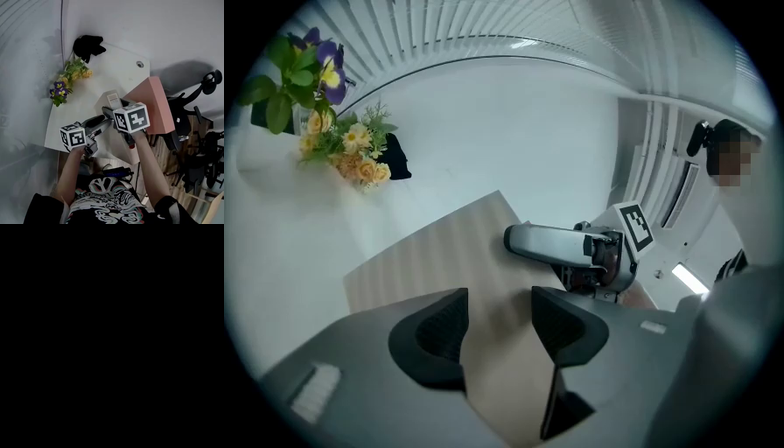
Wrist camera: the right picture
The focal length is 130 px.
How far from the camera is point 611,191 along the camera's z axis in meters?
1.48

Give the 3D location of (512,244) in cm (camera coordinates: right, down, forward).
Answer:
(0.7, 1.9, 10.8)

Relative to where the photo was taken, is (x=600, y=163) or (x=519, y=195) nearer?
(x=519, y=195)

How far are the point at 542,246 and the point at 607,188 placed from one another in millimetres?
1852

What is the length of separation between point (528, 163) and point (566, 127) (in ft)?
1.26

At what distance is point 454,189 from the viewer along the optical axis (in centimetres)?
61.7

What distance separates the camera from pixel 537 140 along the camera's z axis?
680mm

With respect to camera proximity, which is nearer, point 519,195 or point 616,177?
point 519,195

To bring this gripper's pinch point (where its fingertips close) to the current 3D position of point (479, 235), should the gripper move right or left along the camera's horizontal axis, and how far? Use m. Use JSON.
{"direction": "left", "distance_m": 0.035}

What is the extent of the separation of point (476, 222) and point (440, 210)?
0.58 metres

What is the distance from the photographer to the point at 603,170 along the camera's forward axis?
1156mm

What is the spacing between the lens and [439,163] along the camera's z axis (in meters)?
0.52

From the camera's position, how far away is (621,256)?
102 millimetres

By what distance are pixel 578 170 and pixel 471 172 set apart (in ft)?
2.81

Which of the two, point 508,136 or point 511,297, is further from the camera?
point 508,136

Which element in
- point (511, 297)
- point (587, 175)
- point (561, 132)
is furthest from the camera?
point (587, 175)

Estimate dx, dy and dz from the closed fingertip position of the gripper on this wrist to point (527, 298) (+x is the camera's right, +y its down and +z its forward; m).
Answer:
(0.013, 0.020, 0.006)

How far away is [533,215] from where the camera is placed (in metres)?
0.97

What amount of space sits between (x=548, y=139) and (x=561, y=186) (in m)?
0.39

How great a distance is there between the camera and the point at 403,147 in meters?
0.42

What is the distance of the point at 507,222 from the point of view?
13.6 cm

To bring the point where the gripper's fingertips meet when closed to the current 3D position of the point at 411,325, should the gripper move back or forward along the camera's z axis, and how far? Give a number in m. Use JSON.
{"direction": "back", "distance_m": 0.070}

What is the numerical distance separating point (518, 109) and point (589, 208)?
4.267 ft

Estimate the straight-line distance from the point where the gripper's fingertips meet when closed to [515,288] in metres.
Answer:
0.006

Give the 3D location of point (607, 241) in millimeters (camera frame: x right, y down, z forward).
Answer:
(105, 21, 115)

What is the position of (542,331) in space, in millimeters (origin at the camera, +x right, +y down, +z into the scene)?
(27, 81, 78)

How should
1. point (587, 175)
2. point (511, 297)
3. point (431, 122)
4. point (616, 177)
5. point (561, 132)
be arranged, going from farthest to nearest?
point (616, 177), point (587, 175), point (561, 132), point (431, 122), point (511, 297)
